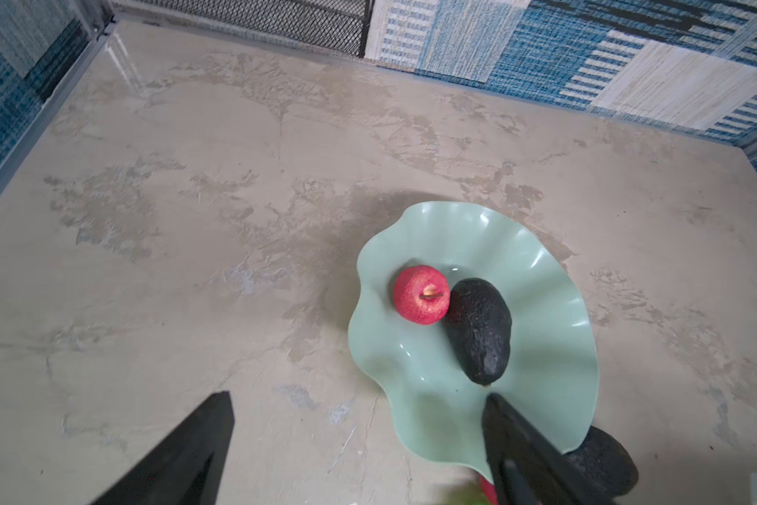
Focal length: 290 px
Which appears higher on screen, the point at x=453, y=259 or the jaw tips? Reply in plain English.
In the camera image, the point at x=453, y=259 appears higher than the jaw tips.
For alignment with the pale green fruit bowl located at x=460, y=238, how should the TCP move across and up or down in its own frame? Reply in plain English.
The alignment correction needed for the pale green fruit bowl located at x=460, y=238 in gripper coordinates is 4.6 inches to the right and 2.0 inches down.
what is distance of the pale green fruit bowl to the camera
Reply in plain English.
Relative to the camera, the pale green fruit bowl sits at a depth of 12.7 inches.
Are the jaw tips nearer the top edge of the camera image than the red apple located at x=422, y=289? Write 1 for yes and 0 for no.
0.
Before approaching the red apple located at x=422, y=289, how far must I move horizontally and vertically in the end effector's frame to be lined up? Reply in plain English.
The alignment correction needed for the red apple located at x=422, y=289 in the tool frame is 2.6 inches to the right and 2.8 inches down.
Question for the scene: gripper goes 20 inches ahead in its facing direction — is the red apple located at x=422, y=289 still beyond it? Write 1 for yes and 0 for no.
0
